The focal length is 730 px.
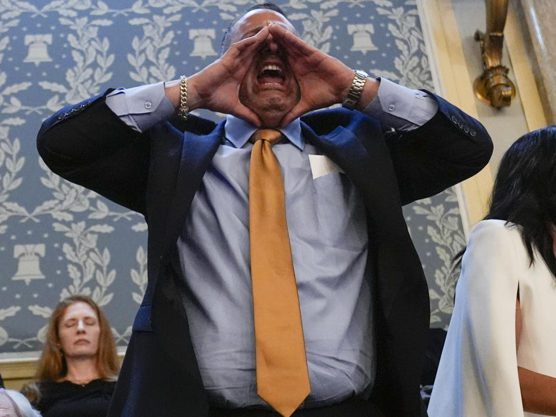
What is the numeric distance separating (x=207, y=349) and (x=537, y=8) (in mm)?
2805

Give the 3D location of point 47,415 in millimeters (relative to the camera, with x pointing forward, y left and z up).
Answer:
(2309, 734, -660)

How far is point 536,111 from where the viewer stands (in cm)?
316

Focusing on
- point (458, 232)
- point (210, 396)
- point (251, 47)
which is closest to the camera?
point (210, 396)

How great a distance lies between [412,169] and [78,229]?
1805 mm

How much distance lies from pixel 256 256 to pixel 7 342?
1824 millimetres

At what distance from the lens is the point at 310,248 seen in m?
1.17

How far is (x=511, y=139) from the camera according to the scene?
308cm

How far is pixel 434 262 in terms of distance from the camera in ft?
9.44

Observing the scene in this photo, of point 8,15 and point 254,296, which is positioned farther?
point 8,15

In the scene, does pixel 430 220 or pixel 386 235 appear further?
pixel 430 220

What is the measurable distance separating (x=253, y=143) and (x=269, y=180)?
0.12 meters

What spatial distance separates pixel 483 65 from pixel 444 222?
2.58 ft

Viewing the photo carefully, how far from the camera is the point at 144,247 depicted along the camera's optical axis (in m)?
2.82

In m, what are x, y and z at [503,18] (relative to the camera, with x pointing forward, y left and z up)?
(3.12, -0.96, 0.81)

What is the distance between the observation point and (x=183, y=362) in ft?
3.42

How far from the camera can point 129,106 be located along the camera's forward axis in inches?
48.1

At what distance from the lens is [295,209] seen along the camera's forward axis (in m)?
1.21

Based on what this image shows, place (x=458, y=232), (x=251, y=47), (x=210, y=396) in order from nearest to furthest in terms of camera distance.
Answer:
1. (x=210, y=396)
2. (x=251, y=47)
3. (x=458, y=232)

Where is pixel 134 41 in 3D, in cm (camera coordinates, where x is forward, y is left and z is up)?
(318, 63, 73)

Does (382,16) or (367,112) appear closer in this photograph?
(367,112)

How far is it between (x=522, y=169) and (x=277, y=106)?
1.98 ft

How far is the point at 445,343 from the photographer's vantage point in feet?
5.00
